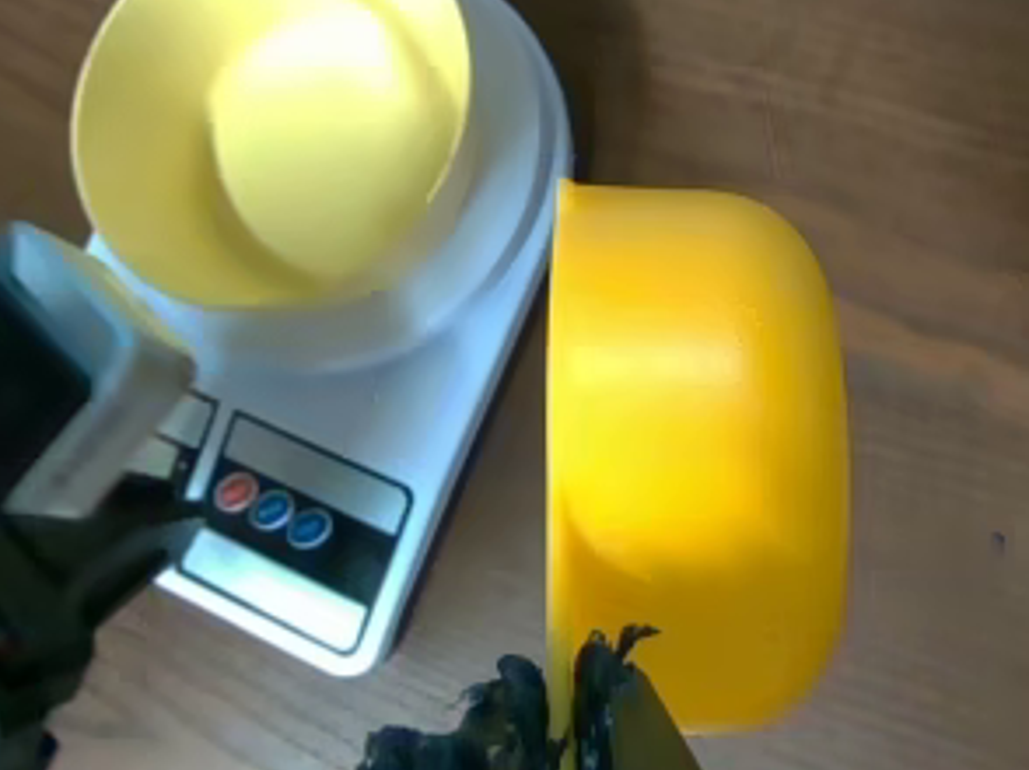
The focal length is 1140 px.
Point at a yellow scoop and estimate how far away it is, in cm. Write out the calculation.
Pixel: (271, 103)
Edges: (75, 105), (467, 105)
Size in pixels = 467 - 75 = 392 px
True size: about 11.3 cm
Distance = focal length * true size / size in pixels = 1140 * 11.3 / 392 = 32.9 cm
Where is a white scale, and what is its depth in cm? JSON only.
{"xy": [323, 425], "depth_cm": 35.5}
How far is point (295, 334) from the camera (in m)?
0.334
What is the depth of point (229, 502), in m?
0.360
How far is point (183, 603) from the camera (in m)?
0.376
